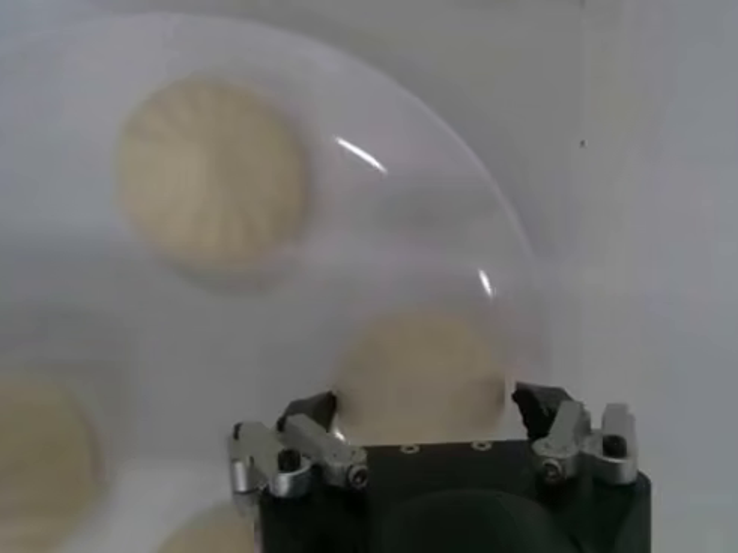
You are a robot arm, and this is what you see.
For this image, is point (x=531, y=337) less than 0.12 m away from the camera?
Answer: no
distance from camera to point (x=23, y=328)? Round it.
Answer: roughly 22 cm
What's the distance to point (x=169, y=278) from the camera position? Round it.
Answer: roughly 23 cm
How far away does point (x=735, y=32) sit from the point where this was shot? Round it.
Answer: roughly 32 cm
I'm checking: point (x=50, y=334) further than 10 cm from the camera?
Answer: yes
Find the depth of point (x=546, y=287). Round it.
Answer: roughly 27 cm
